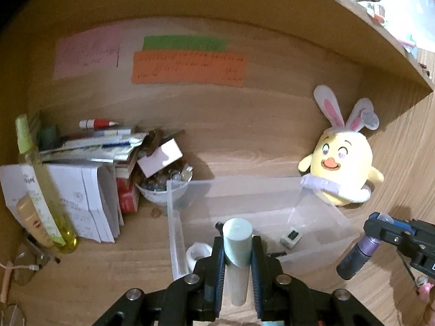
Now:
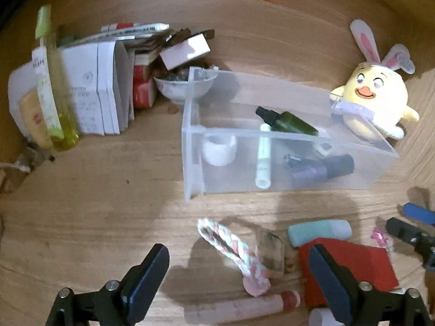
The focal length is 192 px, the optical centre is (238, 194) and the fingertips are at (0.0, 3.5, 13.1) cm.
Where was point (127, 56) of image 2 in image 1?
[109, 174]
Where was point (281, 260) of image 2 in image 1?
out of view
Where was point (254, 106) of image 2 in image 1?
[227, 203]
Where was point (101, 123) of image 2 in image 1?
[96, 233]
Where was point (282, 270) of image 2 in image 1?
out of view
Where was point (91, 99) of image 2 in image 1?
[84, 214]
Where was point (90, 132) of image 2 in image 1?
[87, 237]
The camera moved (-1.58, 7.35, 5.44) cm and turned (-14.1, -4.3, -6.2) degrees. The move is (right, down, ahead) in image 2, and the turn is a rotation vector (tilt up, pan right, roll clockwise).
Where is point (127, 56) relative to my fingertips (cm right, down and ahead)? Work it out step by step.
Match in image 1: (109, 174)
Lens distortion: too large to triangulate
Depth by eye ≈ 16.8 cm
Right of the camera ≈ -14.3 cm
Down from the camera ≈ -17.7 cm
Offset = (right, down, depth) - fingertips = (-14.3, -17.7, 16.8) - (0.0, 3.5, 13.1) = (-14.3, -21.2, 3.7) cm
Would the fingertips close on that exact spot? no
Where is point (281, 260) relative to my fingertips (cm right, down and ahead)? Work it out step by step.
Match in image 1: out of view, so can't triangulate
Depth by eye ≈ 14.3 cm
Right of the camera ≈ 3.4 cm
Down from the camera ≈ 5.3 cm
Offset = (right, down, depth) - fingertips = (3.4, 5.3, 14.3) - (0.0, 3.5, 13.1) = (3.4, 1.8, 1.2) cm
Would the fingertips close on that exact spot? no
